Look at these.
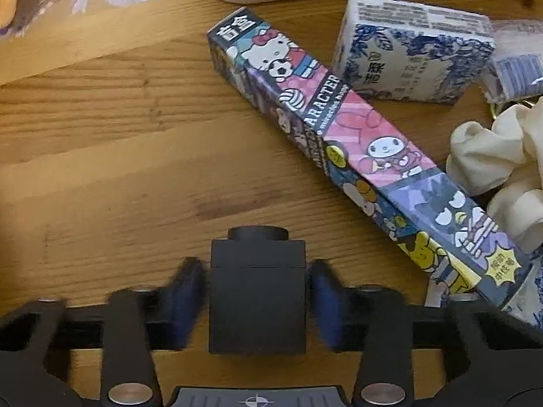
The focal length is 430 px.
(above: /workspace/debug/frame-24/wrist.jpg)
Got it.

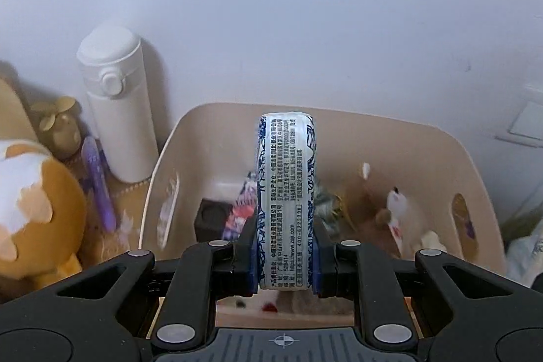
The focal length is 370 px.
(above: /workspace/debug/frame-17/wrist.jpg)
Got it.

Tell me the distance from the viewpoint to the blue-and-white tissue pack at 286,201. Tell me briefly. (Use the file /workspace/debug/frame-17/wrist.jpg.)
12.5 centimeters from the camera.

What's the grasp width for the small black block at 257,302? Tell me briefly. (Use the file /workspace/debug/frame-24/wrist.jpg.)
I'd put it at 3.0 centimeters.

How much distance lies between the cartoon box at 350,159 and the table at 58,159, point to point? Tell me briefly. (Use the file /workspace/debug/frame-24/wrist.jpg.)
About 12.9 centimeters, straight-line.

